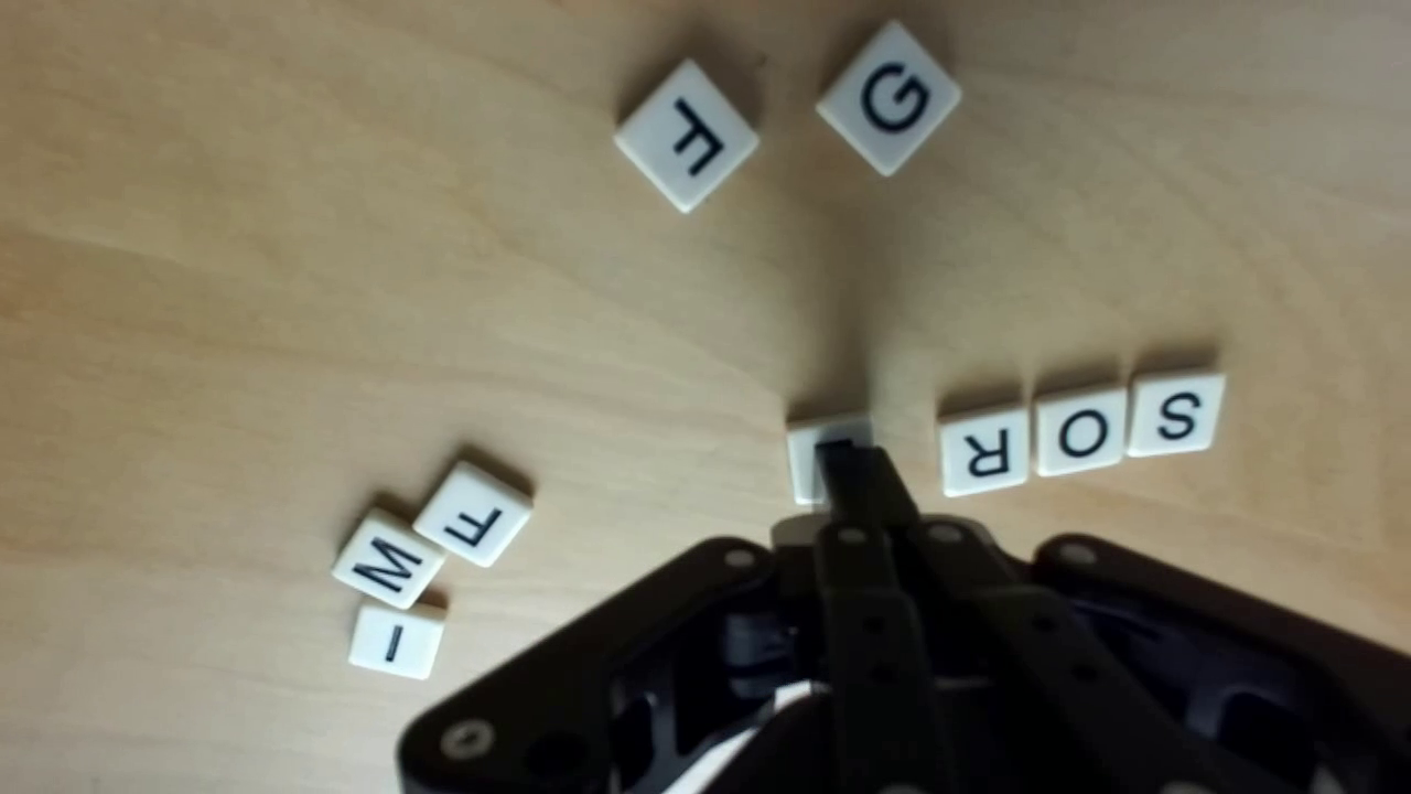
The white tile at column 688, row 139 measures 2 cm across.
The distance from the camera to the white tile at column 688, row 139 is 14 cm.
